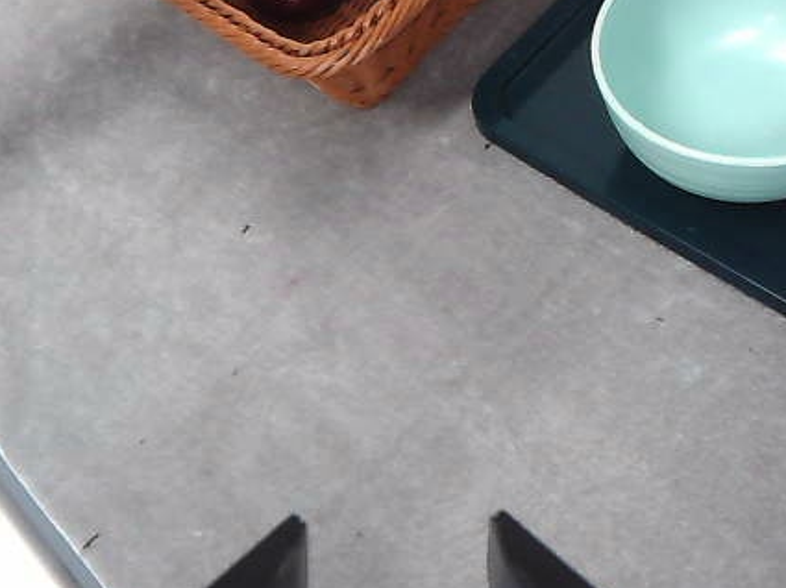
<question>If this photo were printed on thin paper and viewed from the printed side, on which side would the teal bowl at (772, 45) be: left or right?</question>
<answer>Right.</answer>
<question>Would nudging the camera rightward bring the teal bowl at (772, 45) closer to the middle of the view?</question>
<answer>Yes.</answer>
